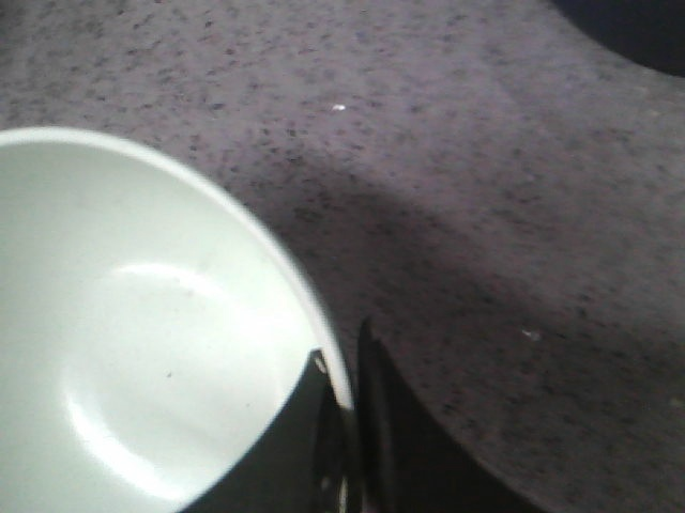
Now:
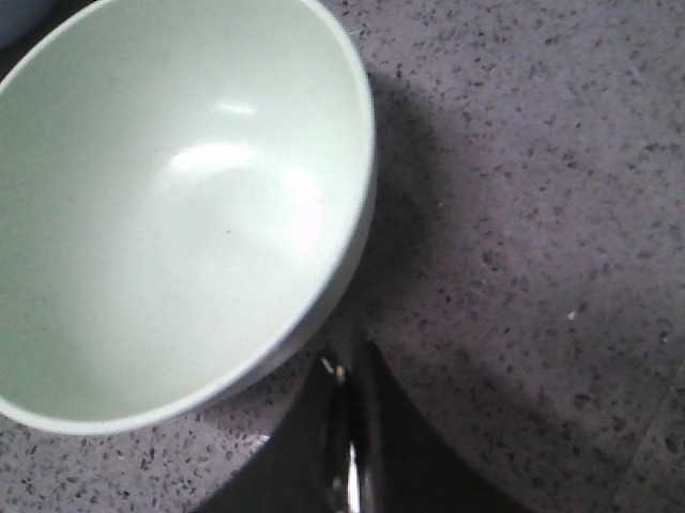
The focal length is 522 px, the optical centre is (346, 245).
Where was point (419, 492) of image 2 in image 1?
on the gripper
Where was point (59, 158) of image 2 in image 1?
out of view
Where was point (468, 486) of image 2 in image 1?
on the gripper
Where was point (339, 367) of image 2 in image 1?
on the gripper
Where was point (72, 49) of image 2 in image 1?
out of view
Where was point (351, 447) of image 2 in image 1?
on the gripper
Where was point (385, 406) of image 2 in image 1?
on the gripper
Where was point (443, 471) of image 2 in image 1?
on the gripper
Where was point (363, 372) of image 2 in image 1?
on the gripper
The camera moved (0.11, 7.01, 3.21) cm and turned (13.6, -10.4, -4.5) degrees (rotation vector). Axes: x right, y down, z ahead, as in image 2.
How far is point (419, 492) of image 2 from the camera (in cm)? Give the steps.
Match in image 1: it moves with the camera, so can't triangulate
Depth ≈ 6.5 cm
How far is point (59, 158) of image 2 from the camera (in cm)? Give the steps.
Match in image 1: out of view, so can't triangulate
Depth ≈ 17.7 cm
